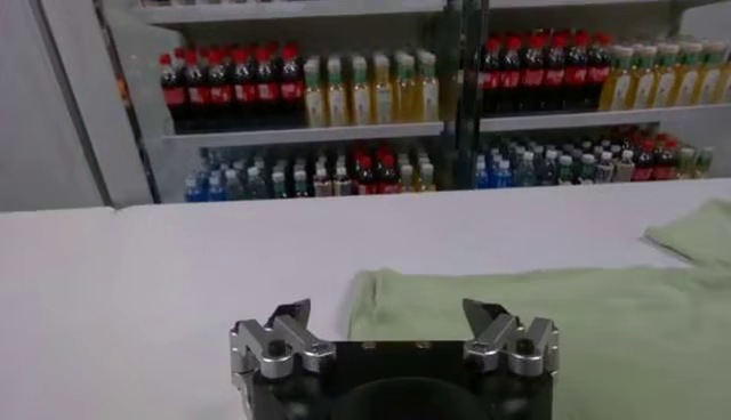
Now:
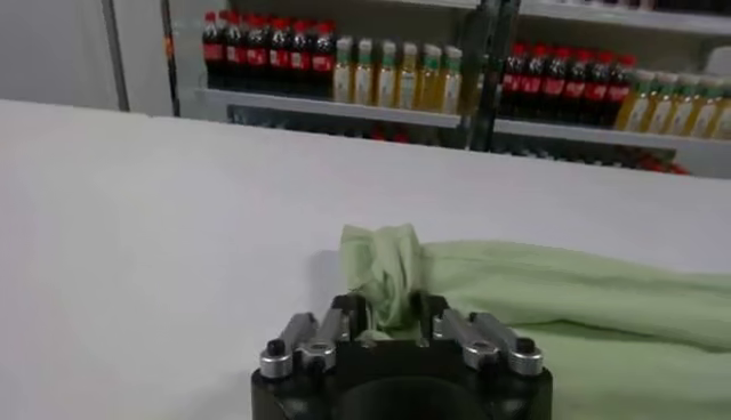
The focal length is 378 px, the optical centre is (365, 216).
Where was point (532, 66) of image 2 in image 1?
[509, 60]
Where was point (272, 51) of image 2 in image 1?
[237, 86]
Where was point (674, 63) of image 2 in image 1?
[646, 29]
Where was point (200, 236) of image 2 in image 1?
[198, 405]
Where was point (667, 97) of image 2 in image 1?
[649, 70]
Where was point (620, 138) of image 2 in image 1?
[607, 118]
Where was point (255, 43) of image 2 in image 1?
[218, 81]
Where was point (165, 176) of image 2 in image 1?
[143, 304]
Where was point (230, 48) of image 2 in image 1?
[192, 90]
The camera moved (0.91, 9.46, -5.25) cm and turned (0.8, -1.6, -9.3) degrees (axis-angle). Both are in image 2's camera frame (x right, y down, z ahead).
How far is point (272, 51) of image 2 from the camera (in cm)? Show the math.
In image 1: (237, 86)
Lens distortion: small
Corrected for the turn = (237, 86) rotated by (-0.8, 1.6, 9.3) degrees = (271, 75)
Parallax in y = 75 − 51 = 24 px
Pixels from centre = 75 − 216 = -141 px
Depth = (focal length × move down − pixels from centre × move ahead) / parallax = (378 × 9.46 − (-141) × (-5.25)) / 24 = (3575.88 − 740.25) / 24 = 2835.63 / 24 = 118.2 cm
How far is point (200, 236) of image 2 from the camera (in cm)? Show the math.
In image 1: (198, 405)
Lens distortion: small
Corrected for the turn = (198, 405) rotated by (-0.8, 1.6, 9.3) degrees = (181, 381)
Parallax in y = 381 − 236 = 145 px
Pixels from centre = 381 − 216 = 165 px
Depth = (focal length × move down − pixels from centre × move ahead) / parallax = (378 × 9.46 − 165 × (-5.25)) / 145 = (3575.88 − (-866.25)) / 145 = 4442.13 / 145 = 30.6 cm
